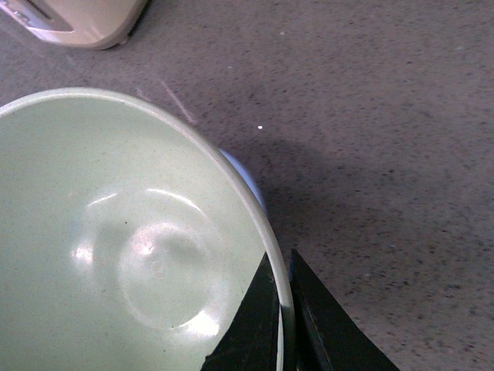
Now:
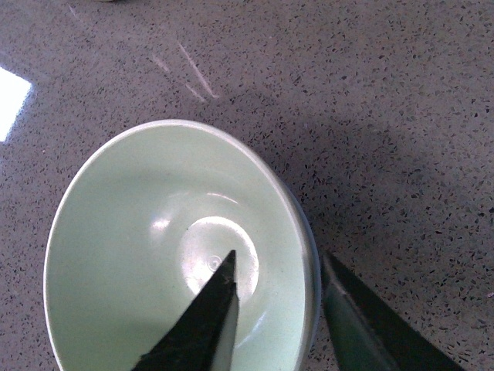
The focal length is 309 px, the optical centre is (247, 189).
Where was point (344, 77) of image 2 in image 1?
[284, 91]
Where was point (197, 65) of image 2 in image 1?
[176, 92]
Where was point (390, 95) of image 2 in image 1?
[316, 100]
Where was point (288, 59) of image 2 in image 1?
[243, 81]
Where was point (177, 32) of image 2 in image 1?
[159, 69]
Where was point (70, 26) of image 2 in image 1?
[70, 71]
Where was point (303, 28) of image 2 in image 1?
[252, 59]
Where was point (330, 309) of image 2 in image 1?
on the gripper
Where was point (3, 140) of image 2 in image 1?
hidden
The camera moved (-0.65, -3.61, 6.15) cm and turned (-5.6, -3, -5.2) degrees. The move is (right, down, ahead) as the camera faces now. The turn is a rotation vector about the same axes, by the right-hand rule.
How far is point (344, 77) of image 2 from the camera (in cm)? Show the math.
In image 1: (284, 91)
Lens distortion: small
Without the rotation = (284, 91) rotated by (5.6, 3, 5.2) degrees = (313, 60)
Shift in x = 313 - 344 = -31 px
Pixels from centre = 313 - 247 = 66 px
Depth = (focal length × move right - pixels from centre × move ahead) / shift = (309 × (-0.65) - 66 × 6.15) / (-31) = (-200.85 - 405.9) / (-31) = -606.75 / (-31) = 19.6 cm
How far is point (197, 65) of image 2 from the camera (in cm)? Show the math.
In image 1: (176, 92)
Lens distortion: small
Without the rotation = (176, 92) rotated by (5.6, 3, 5.2) degrees = (201, 53)
Shift in y = 53 - 65 = -12 px
Pixels from centre = 53 - 189 = -136 px
Depth = (focal length × move down - pixels from centre × move ahead) / shift = (309 × (-3.61) - (-136) × 6.15) / (-12) = (-1115.49 - (-836.4)) / (-12) = -279.09 / (-12) = 23.3 cm
